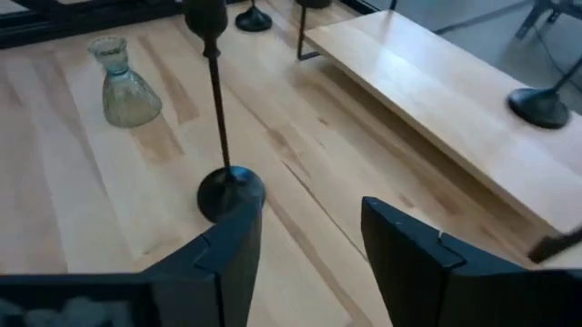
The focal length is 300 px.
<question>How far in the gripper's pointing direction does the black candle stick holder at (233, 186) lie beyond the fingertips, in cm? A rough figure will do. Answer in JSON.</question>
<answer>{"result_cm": 17}</answer>
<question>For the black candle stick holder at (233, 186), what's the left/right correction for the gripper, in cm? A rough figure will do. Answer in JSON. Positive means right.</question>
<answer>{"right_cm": -7}</answer>
